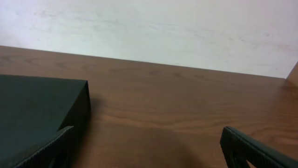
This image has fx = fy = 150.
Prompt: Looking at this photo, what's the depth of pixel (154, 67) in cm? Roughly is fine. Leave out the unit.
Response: 59

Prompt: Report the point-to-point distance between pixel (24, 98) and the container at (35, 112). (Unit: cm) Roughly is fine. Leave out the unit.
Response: 5

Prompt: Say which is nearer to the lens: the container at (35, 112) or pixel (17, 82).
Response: container at (35, 112)

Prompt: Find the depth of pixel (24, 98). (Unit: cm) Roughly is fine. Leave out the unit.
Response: 24

